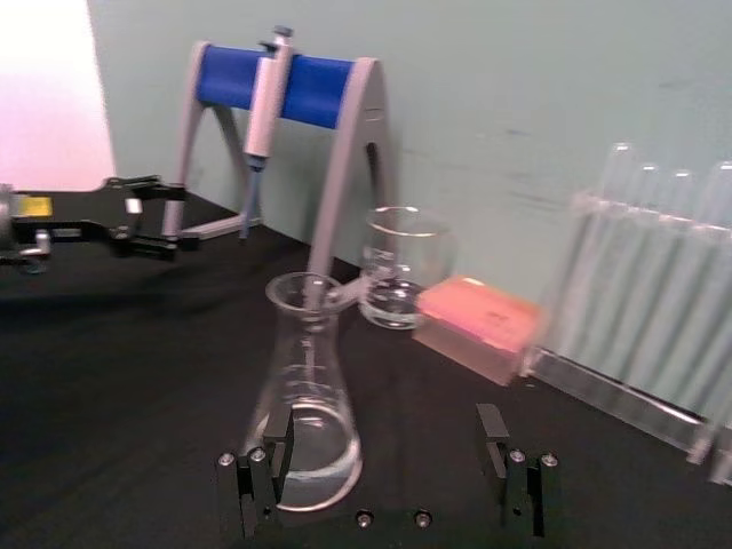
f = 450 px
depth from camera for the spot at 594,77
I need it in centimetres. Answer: About 39.4 centimetres
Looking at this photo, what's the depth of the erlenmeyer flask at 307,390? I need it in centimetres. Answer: About 27.8 centimetres
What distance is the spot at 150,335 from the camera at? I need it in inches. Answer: About 17.9 inches
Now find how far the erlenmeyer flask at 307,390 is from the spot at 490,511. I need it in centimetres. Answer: About 15.8 centimetres
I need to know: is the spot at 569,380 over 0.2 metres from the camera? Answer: Yes
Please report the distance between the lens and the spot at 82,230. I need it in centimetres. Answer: About 39.7 centimetres
